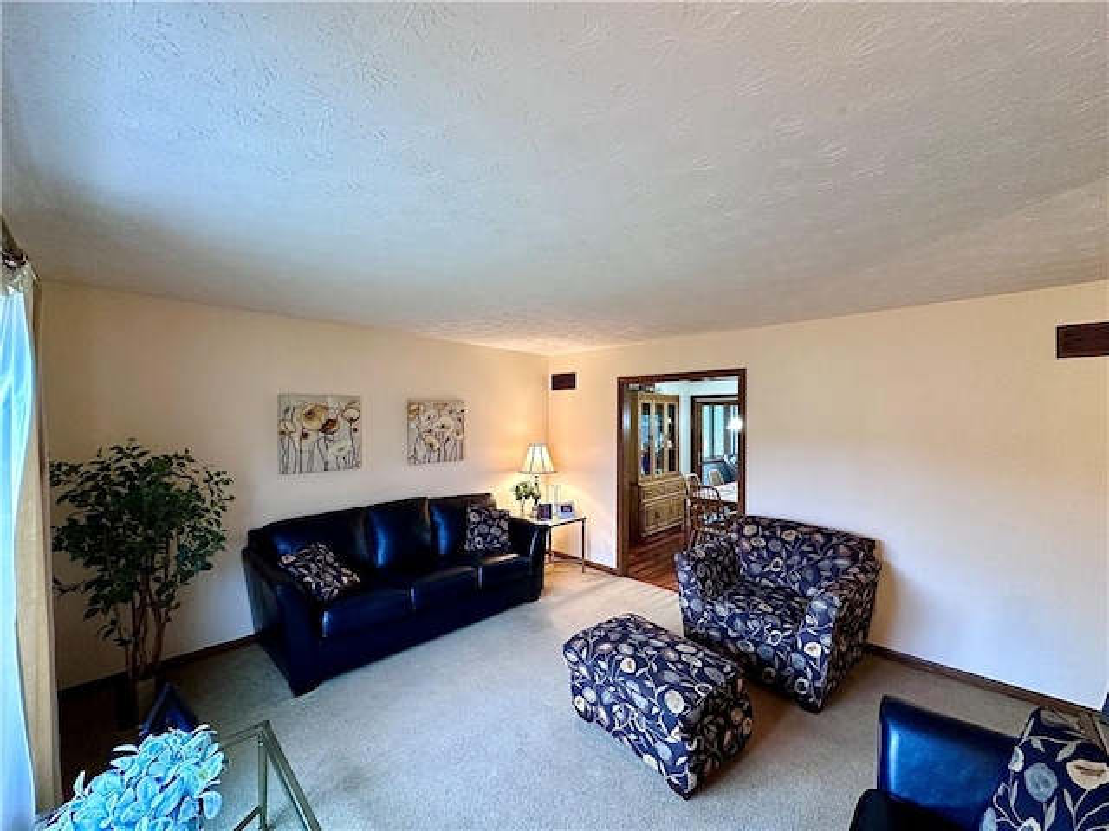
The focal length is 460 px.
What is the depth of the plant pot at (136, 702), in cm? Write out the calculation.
Endpoints: (123, 674), (123, 730)
True size ≈ 29.7 cm
Size in pixels = 730 - 674 = 56 px
Distance from the camera = focal length * true size / size in pixels = 460 * 29.7 / 56 = 244.0 cm
